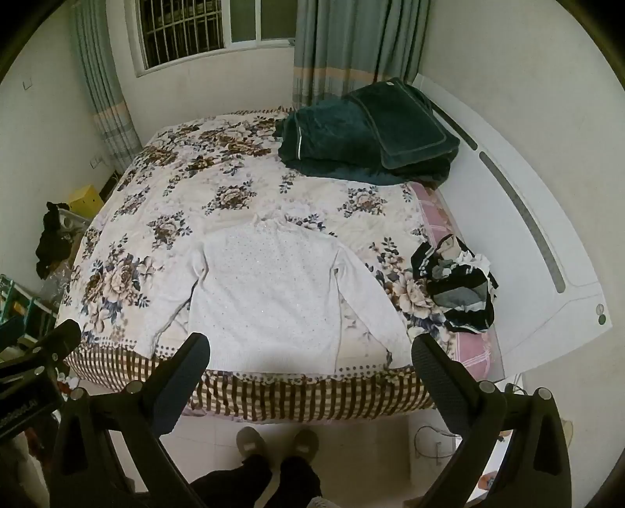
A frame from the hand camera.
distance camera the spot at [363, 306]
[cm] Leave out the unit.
75.3
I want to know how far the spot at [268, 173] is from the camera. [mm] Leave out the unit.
1086
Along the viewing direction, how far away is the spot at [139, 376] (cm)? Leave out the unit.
56.0
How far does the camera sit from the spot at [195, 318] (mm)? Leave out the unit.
685
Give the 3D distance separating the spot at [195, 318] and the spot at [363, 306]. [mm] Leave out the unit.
537
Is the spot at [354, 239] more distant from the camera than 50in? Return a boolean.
false
